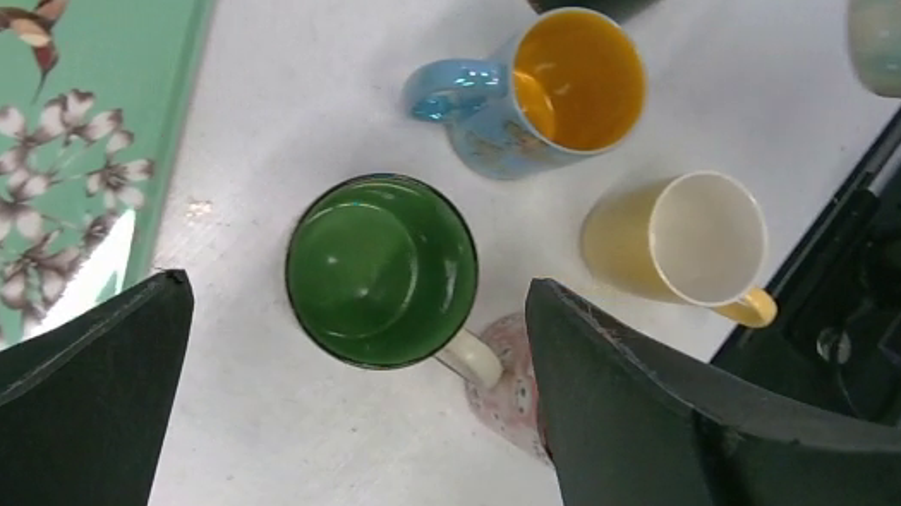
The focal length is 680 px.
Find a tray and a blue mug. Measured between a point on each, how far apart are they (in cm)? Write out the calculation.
Tray: pixel (0, 179), depth ≈ 40.7 cm
Blue mug: pixel (539, 107), depth ≈ 48.0 cm
Difference across the image ≈ 34.8 cm
Depth difference = 48.0 − 40.7 = 7.3 cm
Distance = √(difference across the image² + depth difference²) = √(34.8² + 7.3²) = 35.6 cm
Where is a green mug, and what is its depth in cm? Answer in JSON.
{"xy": [383, 253], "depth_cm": 44.9}
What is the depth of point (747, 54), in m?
0.531
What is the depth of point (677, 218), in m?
0.461
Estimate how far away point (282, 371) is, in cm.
43.9
